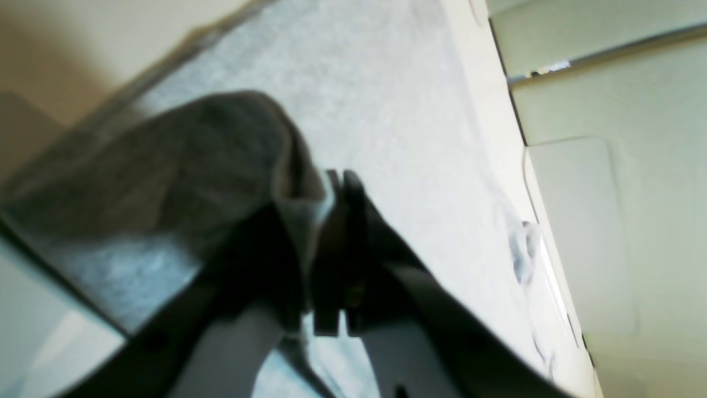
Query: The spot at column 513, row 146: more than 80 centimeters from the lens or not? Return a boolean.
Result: false
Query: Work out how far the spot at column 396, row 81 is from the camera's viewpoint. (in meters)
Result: Its depth is about 0.301 meters.
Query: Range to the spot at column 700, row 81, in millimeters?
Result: It's roughly 498 millimeters from the lens.
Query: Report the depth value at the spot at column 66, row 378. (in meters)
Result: 0.103 meters, roughly.
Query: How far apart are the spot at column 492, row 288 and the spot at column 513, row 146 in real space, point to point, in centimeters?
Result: Close to 22.1 centimeters.
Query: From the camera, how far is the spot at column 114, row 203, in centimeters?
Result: It's about 11.7 centimeters away.
